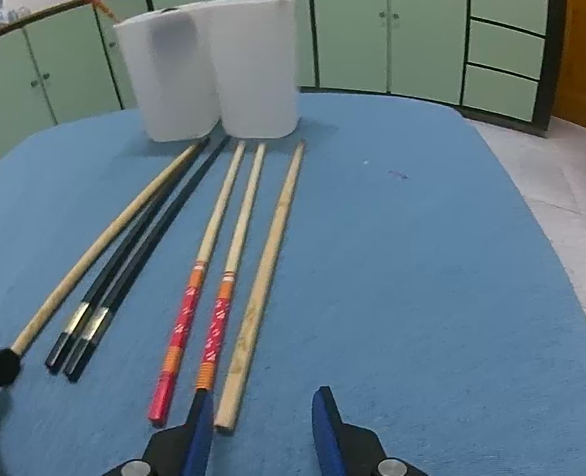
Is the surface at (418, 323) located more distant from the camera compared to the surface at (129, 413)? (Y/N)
Y
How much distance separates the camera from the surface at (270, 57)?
I'd estimate 27.6 cm.
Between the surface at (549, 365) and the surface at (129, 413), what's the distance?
My estimate is 18.8 cm.
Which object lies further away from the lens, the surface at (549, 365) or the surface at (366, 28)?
It's the surface at (366, 28).
